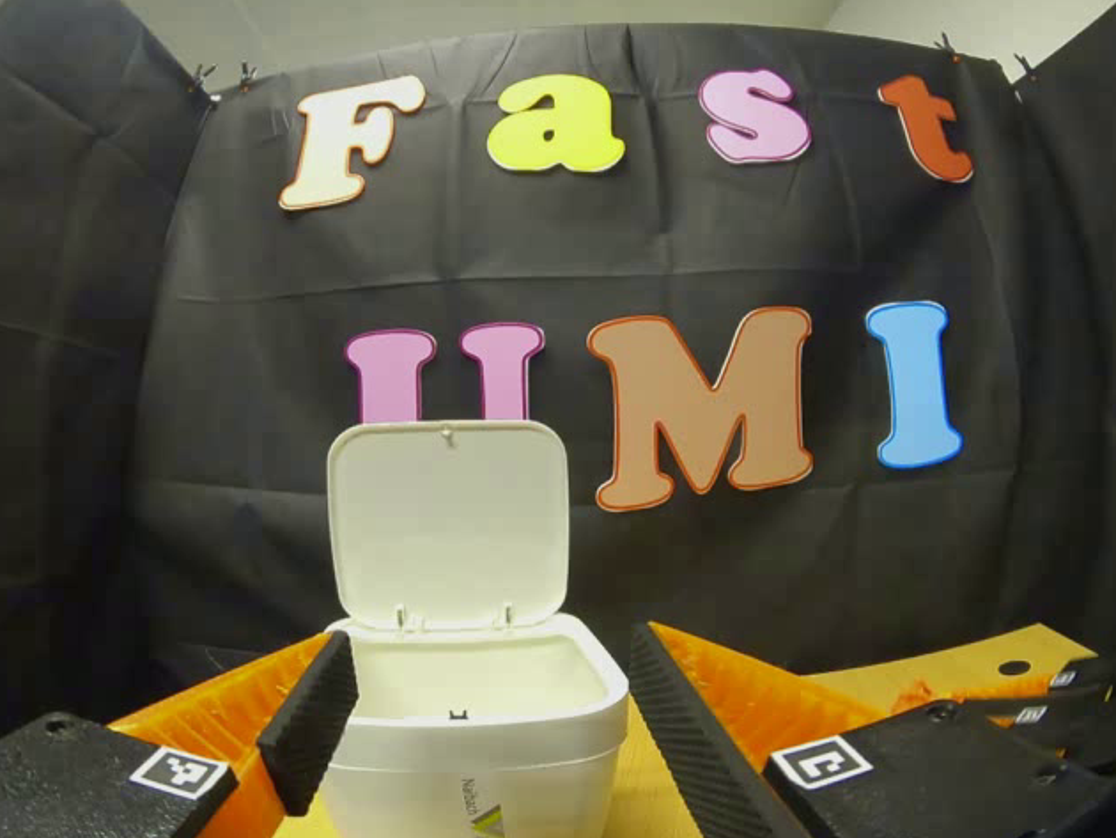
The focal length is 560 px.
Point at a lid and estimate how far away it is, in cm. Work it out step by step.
Position in the image: (445, 488)
Endpoints: (330, 525), (567, 525)
Apparent size = 567 - 330 = 237 px
Real size ≈ 18.9 cm
Depth = focal length × real size / apparent size = 560 × 18.9 / 237 = 44.7 cm
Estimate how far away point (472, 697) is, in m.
0.406
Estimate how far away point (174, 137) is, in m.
0.873
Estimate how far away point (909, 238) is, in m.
0.677
